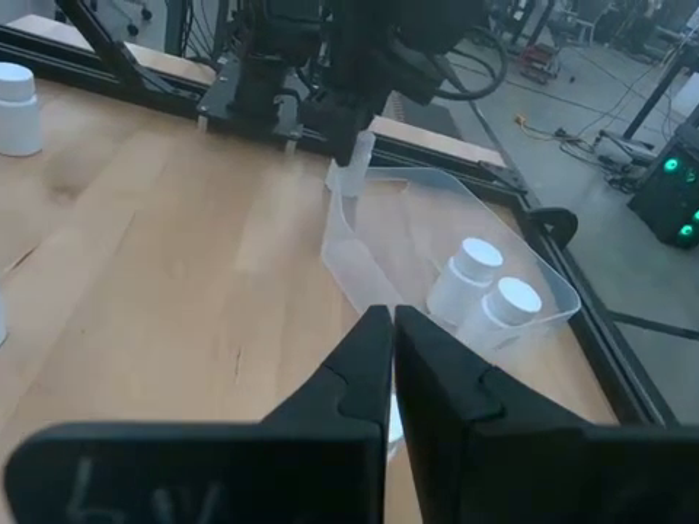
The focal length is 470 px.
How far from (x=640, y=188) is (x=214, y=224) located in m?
3.509

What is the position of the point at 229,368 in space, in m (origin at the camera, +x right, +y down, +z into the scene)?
(-0.080, 0.071, 0.314)

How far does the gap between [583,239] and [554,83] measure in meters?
2.657

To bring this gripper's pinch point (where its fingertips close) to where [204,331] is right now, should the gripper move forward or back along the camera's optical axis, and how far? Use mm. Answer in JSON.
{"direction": "forward", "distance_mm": 221}

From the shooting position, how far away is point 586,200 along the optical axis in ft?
10.142

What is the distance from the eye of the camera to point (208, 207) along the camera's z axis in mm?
439

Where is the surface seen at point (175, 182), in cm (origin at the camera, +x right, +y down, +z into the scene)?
(-16.8, -7.7, 45.3)

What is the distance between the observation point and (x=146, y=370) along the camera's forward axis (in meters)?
0.294

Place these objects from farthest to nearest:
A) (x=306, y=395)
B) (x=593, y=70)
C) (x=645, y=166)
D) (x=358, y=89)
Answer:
(x=593, y=70) > (x=645, y=166) > (x=358, y=89) > (x=306, y=395)

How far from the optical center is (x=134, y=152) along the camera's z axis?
0.471m

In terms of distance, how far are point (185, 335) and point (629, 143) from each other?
4260 millimetres

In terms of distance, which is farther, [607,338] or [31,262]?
[607,338]

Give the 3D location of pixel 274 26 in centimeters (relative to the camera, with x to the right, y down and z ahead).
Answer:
(-7.9, -24.9, 49.7)

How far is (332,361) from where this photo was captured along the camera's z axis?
77 mm

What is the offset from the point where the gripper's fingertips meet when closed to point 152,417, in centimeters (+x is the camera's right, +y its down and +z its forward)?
(-12.4, 7.2, 16.4)

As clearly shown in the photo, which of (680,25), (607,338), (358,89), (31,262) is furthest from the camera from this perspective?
(680,25)

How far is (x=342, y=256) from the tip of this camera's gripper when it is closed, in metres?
0.295

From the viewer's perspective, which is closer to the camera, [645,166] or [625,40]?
[645,166]

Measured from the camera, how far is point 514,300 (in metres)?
0.350

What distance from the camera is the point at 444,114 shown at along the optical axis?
3517mm

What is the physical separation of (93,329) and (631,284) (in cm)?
263.4

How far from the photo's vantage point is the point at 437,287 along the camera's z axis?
41.5 centimetres

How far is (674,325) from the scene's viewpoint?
221.7cm

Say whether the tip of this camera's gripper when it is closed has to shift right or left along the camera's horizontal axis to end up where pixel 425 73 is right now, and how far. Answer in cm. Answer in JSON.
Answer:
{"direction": "right", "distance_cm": 5.8}

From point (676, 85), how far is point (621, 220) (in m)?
1.516

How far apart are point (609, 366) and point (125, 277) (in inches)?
16.23

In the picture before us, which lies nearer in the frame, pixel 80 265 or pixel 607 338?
pixel 80 265
